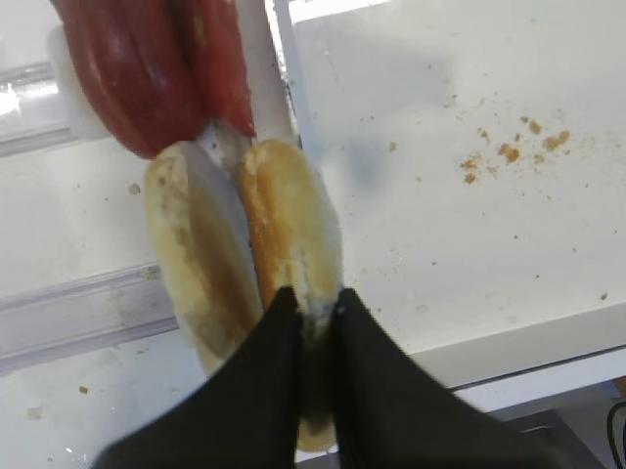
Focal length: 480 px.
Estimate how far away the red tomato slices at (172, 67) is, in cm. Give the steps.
True span ~ 5.5 cm
Endpoints: (80, 82), (243, 56)
Apparent span = sqrt((243 - 80)**2 + (82 - 56)**2) = 165 px
Distance = focal length * true span / apparent span = 480 * 5.5 / 165 = 16.0 cm
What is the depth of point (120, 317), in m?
0.243
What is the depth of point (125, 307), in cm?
24.2
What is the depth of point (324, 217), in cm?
11.1
